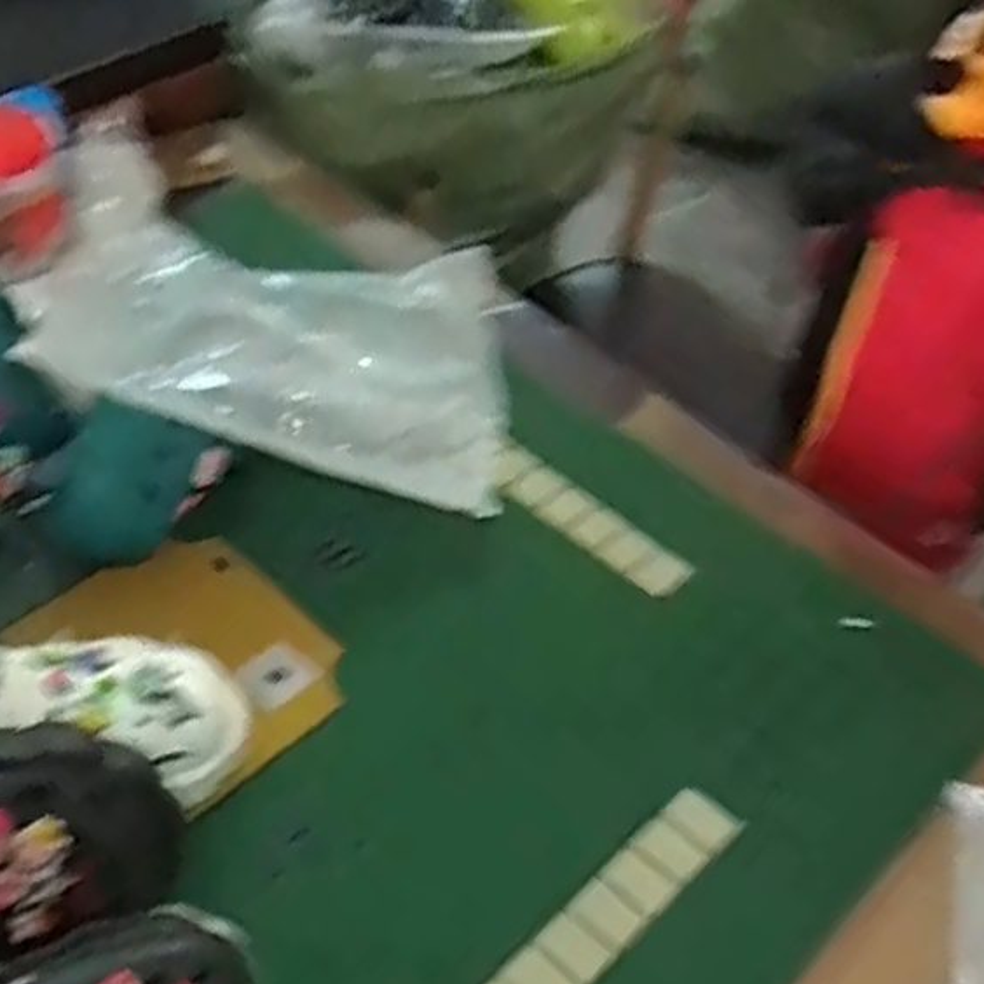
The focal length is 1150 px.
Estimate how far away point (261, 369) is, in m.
0.932
